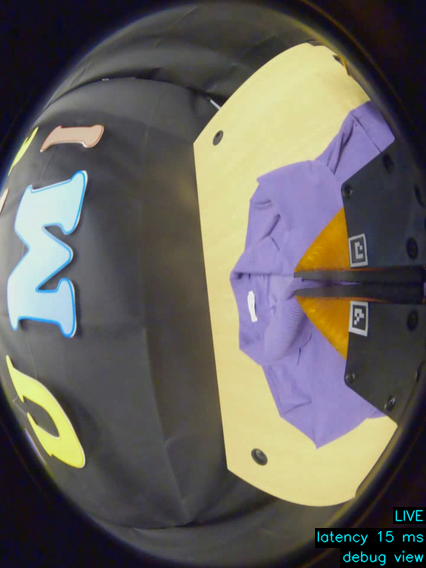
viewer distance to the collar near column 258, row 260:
31.0 centimeters
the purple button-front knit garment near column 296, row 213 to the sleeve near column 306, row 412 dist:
29.8 centimeters
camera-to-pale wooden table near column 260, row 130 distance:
30.0 centimeters
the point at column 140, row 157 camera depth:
41.5 centimeters
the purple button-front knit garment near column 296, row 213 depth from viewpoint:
22.2 centimeters
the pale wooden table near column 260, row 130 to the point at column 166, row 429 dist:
74.7 centimeters
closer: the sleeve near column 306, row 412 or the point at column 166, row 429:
The sleeve near column 306, row 412
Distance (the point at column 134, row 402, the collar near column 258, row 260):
42.5 centimeters
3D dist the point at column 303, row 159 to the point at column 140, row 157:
47.3 centimeters
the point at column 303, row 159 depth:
21.8 centimeters
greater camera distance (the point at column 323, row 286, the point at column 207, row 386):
The point at column 207, row 386
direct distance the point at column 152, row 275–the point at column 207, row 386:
31.7 centimeters
